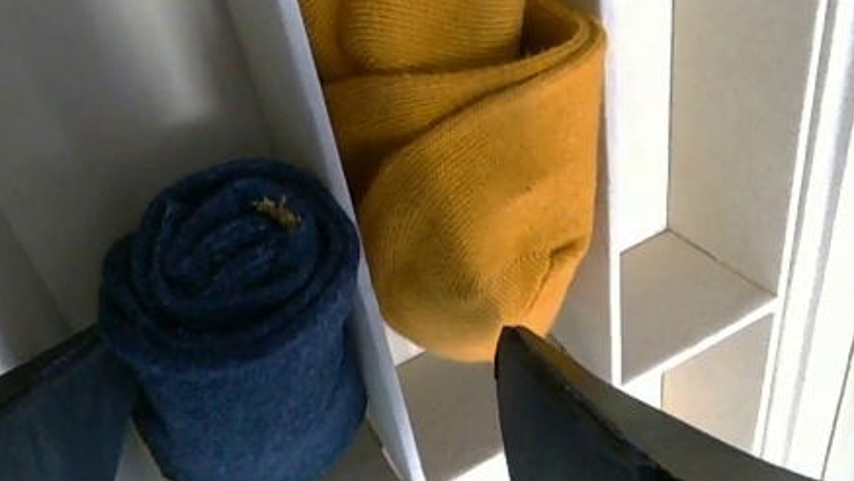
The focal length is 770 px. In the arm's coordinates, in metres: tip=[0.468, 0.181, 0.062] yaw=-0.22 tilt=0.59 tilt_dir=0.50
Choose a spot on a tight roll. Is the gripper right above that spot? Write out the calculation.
Tight roll: pixel (227, 290)
Going straight down, the gripper lands at: (314, 338)
Offset right in the picture ≈ -0.018 m
Offset up in the picture ≈ 0.018 m
Picture right, in the arm's axes = (cos(yaw), sin(yaw)) = (cos(-0.22), sin(-0.22)) = (0.976, -0.218)
Picture up, in the arm's axes = (-sin(yaw), cos(yaw)) = (0.218, 0.976)
Move = offset right × picture right + offset up × picture up = -0.018 × (0.976, -0.218) + 0.018 × (0.218, 0.976) = (-0.014, 0.021) m
New position = tip + move = (0.468, 0.181) + (-0.014, 0.021) = (0.454, 0.202) m
Distance to move = √((-0.014)² + 0.021²) = 0.025 m
Lined up (within 0.02 m)? 0.025 ≥ 0.02, so no
